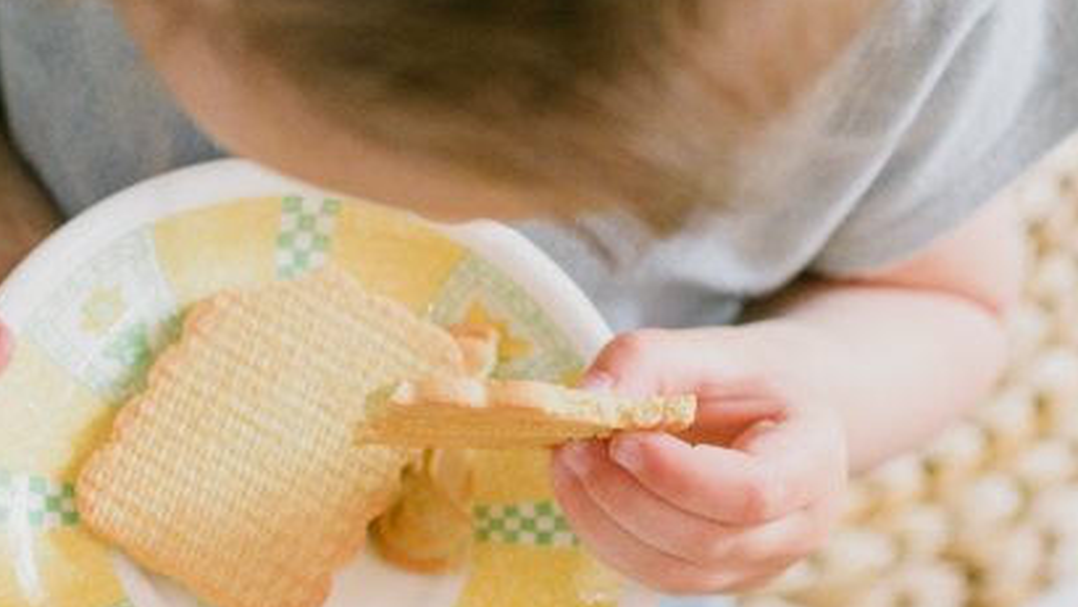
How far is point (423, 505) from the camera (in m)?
0.635
